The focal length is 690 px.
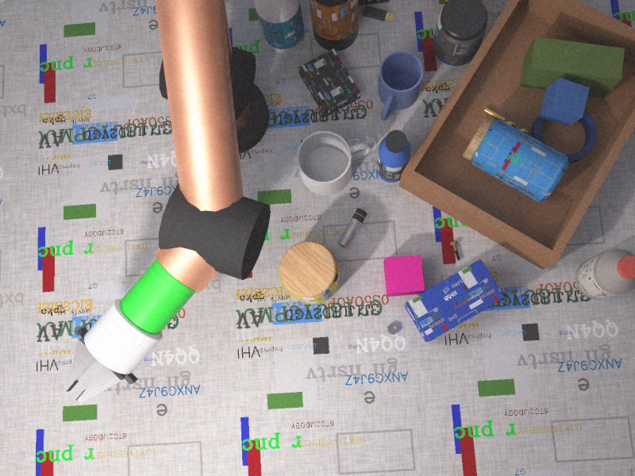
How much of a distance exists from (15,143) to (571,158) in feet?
2.994

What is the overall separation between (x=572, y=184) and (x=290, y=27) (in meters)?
0.510

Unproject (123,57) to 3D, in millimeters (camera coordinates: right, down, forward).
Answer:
(-332, -309, 1185)

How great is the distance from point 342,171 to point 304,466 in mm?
465

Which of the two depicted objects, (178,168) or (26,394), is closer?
(178,168)

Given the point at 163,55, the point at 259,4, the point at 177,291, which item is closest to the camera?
the point at 163,55

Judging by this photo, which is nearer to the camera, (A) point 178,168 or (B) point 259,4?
(A) point 178,168

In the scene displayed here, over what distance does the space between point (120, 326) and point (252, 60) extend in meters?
0.412

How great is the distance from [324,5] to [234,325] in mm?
507

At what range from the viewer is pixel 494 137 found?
1.036 m

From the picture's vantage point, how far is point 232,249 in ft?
2.621

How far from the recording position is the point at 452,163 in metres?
1.115

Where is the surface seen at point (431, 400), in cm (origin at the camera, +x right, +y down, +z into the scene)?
(17.4, 24.8, 105.6)

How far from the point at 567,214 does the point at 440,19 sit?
36.0cm

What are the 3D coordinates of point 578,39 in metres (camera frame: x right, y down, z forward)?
(0.429, -0.327, 1.138)

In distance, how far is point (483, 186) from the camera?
1.105 metres

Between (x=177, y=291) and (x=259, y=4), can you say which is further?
(x=259, y=4)

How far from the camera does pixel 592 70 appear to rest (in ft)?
3.437

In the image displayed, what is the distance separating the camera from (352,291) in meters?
1.092

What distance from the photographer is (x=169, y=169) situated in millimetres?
1145

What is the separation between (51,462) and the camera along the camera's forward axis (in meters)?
1.074

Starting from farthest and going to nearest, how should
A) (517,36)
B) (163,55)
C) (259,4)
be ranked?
1. (517,36)
2. (259,4)
3. (163,55)

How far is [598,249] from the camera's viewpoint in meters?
1.080
